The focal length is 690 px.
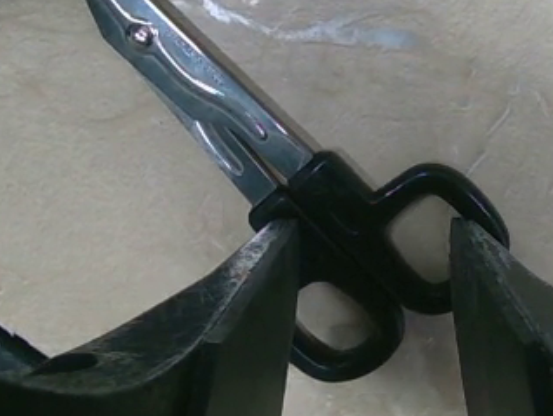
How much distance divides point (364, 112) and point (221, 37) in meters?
0.03

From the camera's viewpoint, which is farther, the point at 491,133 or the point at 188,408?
the point at 491,133

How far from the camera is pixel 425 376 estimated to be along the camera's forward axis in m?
0.17

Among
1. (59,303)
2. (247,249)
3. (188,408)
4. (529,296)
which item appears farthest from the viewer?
(59,303)

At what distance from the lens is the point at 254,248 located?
12.7cm

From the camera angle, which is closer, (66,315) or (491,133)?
(491,133)

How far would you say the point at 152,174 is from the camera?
0.539 feet

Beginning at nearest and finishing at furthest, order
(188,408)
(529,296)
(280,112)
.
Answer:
(188,408)
(529,296)
(280,112)

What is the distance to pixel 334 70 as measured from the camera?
5.64 inches

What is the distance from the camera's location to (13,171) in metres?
0.17

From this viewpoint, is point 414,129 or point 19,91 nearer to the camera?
point 414,129

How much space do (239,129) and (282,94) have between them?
12 mm

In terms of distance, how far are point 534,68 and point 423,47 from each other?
0.02 meters

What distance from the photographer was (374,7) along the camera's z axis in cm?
13.6

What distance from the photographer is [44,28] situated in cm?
15.7

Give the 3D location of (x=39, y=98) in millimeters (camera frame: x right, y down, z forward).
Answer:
(-54, -25, 164)

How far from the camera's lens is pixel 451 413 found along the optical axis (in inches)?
6.65

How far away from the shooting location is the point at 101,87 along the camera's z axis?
0.522ft

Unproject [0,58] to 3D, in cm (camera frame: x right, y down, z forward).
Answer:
(-6.2, -3.4, 16.3)

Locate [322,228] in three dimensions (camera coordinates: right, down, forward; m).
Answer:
(0.011, 0.004, 0.154)

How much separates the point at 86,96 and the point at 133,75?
13 millimetres

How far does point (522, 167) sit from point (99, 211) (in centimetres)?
9.9

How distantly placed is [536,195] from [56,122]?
4.34 inches
